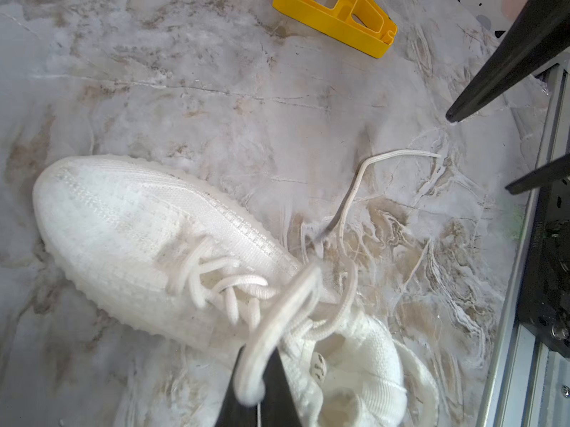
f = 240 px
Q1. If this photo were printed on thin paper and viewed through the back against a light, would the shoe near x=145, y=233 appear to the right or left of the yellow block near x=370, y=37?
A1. right

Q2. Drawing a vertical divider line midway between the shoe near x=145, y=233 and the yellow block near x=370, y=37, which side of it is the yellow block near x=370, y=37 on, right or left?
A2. right

